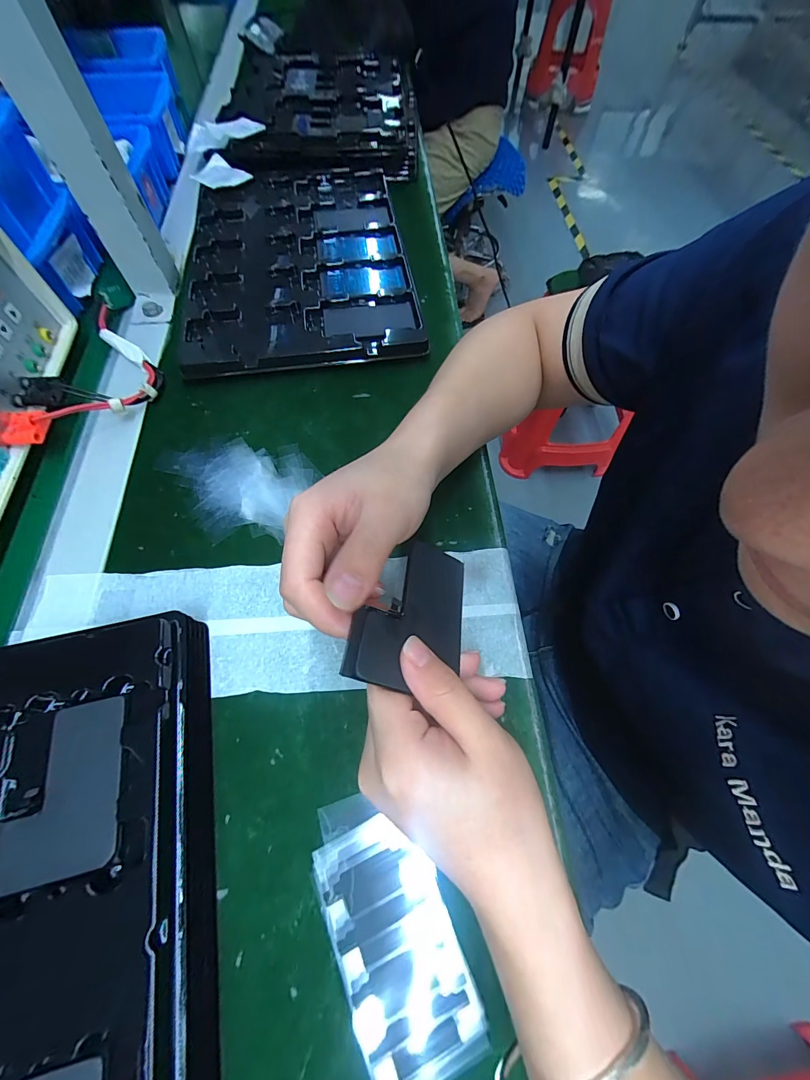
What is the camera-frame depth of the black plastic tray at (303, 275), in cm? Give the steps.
Edges: (181, 305), (419, 305)
Real size parallel to the image plane ≈ 26.1 cm
Apparent size = 419 − 181 = 238 px
Focal length ≈ 380 px
Distance from the camera = focal length × real size ÷ apparent size = 380 × 26.1 ÷ 238 = 41.7 cm
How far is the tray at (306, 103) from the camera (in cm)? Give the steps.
Edges: (222, 110), (417, 121)
Real size parallel to the image plane ≈ 27.5 cm
Apparent size = √((417 − 222)² + (121 − 110)²) = 195 px
Distance from the camera = focal length × real size ÷ apparent size = 380 × 27.5 ÷ 195 = 53.6 cm
